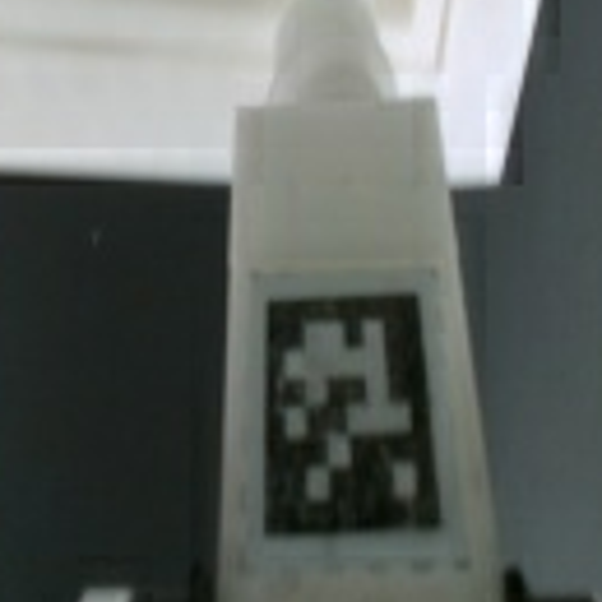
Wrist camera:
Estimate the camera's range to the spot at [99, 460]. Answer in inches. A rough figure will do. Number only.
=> 11
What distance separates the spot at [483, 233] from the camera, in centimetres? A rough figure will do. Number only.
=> 23
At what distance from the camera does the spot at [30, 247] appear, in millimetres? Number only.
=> 228
